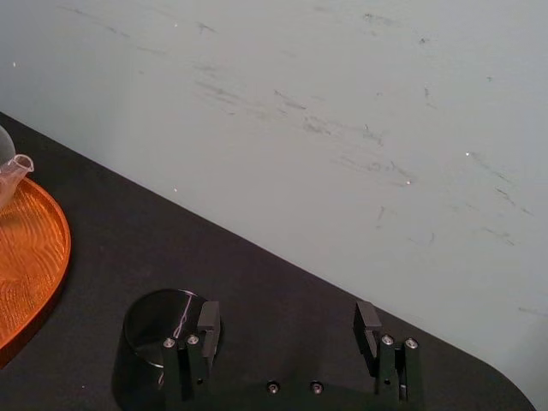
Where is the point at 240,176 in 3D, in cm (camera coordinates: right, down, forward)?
(-4.5, -4.3, 43.0)

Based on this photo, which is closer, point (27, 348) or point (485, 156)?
point (27, 348)

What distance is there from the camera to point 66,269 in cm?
28.3

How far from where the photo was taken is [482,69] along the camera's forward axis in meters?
0.31

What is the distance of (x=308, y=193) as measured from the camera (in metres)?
0.41

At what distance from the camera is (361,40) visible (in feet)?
1.10

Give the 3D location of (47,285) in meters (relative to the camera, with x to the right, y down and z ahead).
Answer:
(-0.188, 0.062, 0.274)

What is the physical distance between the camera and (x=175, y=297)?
0.25 meters

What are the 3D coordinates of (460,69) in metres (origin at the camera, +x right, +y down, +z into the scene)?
(0.176, -0.135, 0.320)

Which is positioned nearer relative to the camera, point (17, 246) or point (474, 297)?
point (17, 246)

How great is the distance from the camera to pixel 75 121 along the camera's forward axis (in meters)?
0.48

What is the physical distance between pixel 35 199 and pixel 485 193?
1.561ft

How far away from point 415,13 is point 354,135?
126 millimetres

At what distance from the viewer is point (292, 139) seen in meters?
0.39

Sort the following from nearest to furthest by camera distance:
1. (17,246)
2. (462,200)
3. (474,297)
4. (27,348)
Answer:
1. (27,348)
2. (17,246)
3. (462,200)
4. (474,297)

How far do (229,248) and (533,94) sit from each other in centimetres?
35.1

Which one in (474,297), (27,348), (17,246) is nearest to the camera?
(27,348)

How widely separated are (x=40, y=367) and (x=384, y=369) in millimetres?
222

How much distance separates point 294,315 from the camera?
35.5 cm

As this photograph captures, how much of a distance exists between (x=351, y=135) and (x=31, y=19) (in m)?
0.45

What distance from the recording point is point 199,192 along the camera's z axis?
0.46m

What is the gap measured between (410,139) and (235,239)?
0.24 m

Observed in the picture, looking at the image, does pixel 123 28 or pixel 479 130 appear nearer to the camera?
pixel 479 130
